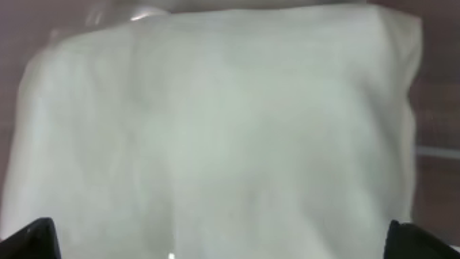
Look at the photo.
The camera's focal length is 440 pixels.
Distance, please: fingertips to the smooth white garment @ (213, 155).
around 2.8 inches
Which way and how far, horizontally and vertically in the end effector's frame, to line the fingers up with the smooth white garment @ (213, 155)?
0.3 inches to the left / 0.9 inches down
